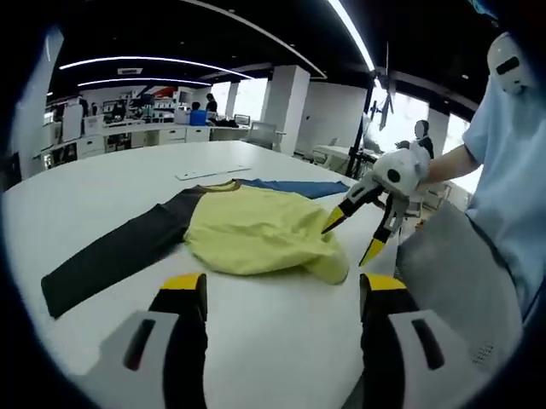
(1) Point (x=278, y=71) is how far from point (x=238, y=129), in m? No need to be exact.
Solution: 2.72 m
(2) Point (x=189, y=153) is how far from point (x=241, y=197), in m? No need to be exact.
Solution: 0.51 m
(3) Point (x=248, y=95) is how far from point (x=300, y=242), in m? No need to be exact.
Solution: 6.45 m
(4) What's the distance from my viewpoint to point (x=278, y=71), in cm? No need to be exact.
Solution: 404 cm
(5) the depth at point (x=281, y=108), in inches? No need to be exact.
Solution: 169 in
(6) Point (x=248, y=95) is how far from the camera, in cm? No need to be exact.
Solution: 544 cm
